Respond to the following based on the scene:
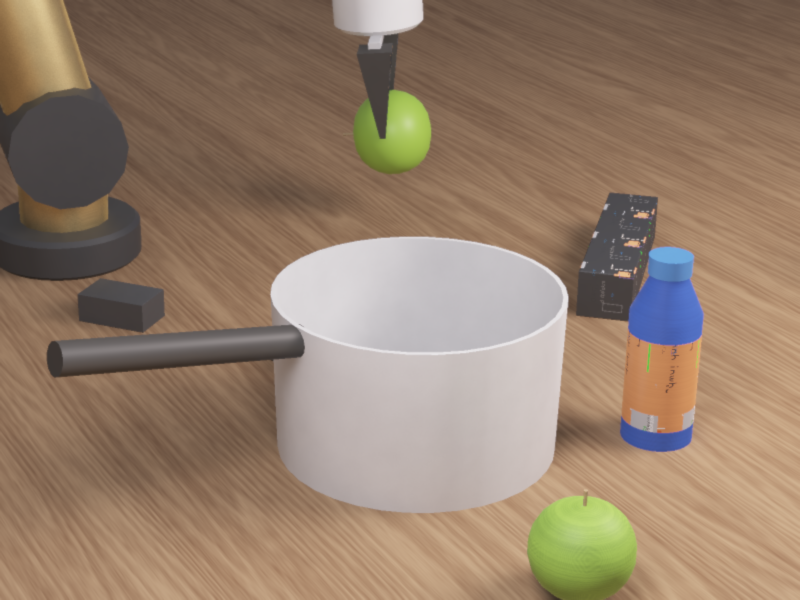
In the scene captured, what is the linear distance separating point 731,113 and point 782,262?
0.449m

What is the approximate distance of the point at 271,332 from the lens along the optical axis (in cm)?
105.8

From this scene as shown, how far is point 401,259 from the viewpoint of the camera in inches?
48.11

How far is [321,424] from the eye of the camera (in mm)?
1084

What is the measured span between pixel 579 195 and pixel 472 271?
1.481ft

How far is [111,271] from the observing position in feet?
4.736

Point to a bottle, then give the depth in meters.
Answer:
[662, 355], 1.136 meters

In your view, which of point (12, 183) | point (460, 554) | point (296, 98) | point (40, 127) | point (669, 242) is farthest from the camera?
point (296, 98)

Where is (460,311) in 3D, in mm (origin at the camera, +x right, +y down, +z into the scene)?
(45, 8, 1232)

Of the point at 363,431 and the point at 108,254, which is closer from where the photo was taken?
the point at 363,431

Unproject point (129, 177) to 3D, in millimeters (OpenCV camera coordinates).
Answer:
(-270, -122, 1671)

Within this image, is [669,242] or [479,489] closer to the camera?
[479,489]

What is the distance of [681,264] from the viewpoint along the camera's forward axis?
1.121 m

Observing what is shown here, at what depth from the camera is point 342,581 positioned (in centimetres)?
101.0

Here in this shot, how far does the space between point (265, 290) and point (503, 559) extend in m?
0.452

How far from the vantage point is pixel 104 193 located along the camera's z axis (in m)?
1.416

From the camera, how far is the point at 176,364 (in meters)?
1.018

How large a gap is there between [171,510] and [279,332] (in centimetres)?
13.8

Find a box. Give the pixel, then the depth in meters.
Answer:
[617,257], 1.388 meters
